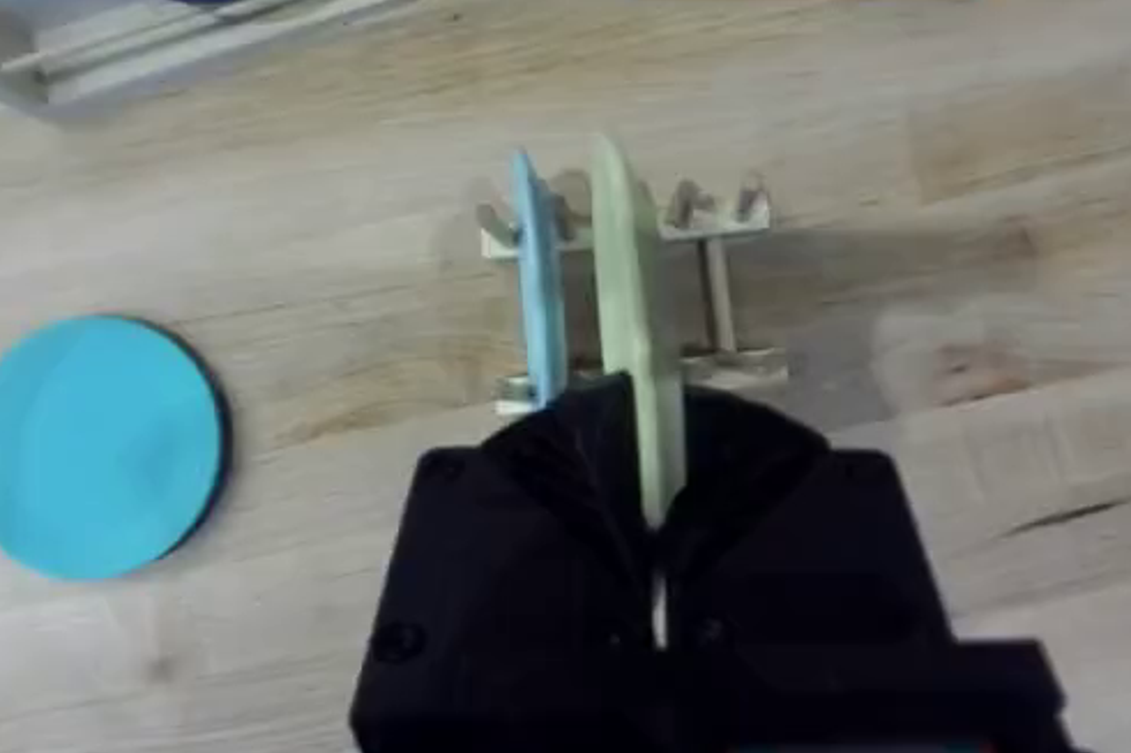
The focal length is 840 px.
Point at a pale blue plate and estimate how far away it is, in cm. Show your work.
Pixel: (97, 420)
Edge pixels: (2, 358), (182, 537)
Size in the image = √((182 − 2)² + (537 − 358)²) = 254 px
Physical size ≈ 11.4 cm
Distance = focal length × physical size ÷ size in the image = 840 × 11.4 ÷ 254 = 37.7 cm
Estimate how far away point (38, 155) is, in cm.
38.7
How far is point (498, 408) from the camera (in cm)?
36.2
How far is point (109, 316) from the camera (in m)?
0.381
